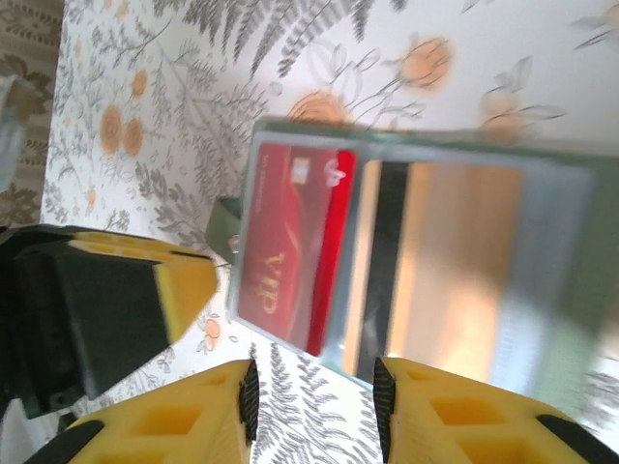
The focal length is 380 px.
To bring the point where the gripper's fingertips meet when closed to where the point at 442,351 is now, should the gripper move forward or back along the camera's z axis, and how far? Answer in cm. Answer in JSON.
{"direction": "forward", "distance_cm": 3.5}

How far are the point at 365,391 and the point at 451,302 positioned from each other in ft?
0.20

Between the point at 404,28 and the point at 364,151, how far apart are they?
1.96 inches

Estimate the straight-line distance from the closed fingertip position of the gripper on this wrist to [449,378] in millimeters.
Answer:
32

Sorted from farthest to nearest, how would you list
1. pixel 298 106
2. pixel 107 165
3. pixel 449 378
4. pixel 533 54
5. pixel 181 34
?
pixel 107 165 > pixel 181 34 > pixel 298 106 > pixel 533 54 > pixel 449 378

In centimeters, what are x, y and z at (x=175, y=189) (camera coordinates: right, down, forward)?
(-9.0, -2.7, 24.8)

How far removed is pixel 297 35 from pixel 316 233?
0.320 ft

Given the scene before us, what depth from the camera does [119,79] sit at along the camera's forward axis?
295 mm

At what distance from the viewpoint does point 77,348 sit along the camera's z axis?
0.450 ft

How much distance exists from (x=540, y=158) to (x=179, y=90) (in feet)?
0.70

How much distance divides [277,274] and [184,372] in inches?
4.96

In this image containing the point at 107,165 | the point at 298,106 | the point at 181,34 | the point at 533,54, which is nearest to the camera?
the point at 533,54

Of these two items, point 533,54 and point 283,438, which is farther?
point 283,438

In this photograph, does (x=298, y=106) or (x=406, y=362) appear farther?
(x=298, y=106)

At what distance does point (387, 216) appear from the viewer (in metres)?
0.14

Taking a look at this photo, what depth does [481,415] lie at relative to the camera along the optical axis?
69 millimetres

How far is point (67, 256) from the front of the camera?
0.431ft

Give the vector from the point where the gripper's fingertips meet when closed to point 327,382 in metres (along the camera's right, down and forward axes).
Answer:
(0.006, 0.033, 0.079)

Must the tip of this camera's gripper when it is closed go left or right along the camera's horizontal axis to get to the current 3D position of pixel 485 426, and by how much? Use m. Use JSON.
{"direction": "right", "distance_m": 0.026}

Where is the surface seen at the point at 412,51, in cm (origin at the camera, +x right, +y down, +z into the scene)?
(3.8, -6.9, 14.3)

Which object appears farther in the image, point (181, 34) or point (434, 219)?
point (181, 34)

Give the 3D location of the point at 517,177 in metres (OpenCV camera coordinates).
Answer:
(0.065, -0.017, 0.119)

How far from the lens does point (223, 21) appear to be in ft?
0.70

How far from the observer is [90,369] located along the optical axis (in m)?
0.14

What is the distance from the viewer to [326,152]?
15.3 cm

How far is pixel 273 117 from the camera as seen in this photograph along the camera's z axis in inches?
7.49

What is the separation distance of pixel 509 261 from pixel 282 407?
0.438 ft
